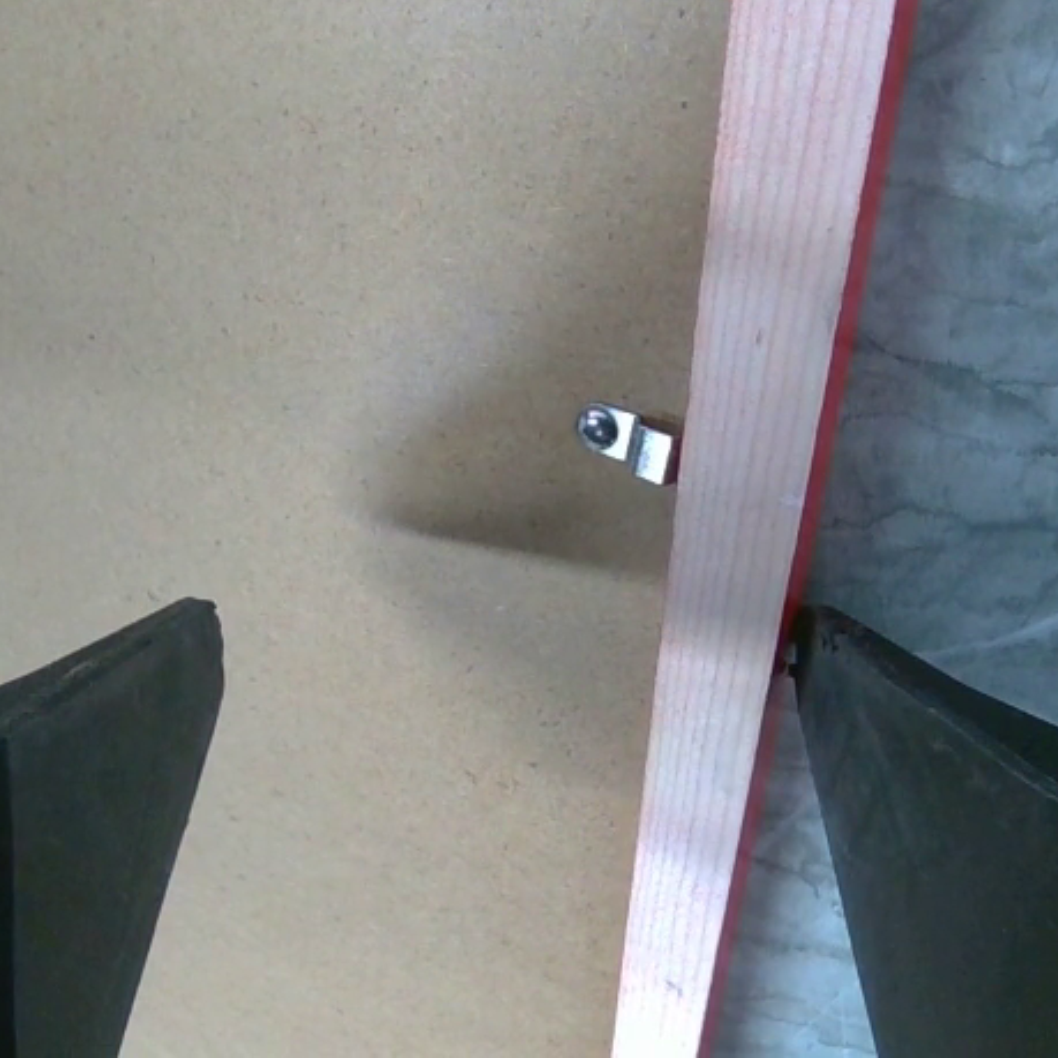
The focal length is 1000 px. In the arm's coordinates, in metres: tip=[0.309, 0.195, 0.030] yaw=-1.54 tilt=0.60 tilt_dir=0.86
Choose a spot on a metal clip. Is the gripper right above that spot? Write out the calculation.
Metal clip: pixel (628, 441)
Going straight down, the gripper lands at: (551, 577)
Error right in the image ≈ 0.012 m
Error up in the image ≈ 0.027 m
Image right, in the arm's axes = (cos(yaw), sin(yaw)) = (cos(-1.54), sin(-1.54)) = (0.031, -1.000)
Image up, in the arm's axes = (-sin(yaw), cos(yaw)) = (1.000, 0.031)
Move = error right × image right + error up × image up = 0.012 × (0.031, -1.000) + 0.027 × (1.000, 0.031) = (0.027, -0.011) m
Goal = tip + move = (0.309, 0.195) + (0.027, -0.011) = (0.336, 0.184) m
Length of the move = √(0.027² + (-0.011)²) = 0.029 m
Lined up (within 0.02 m)? 0.029 ≥ 0.02, so no
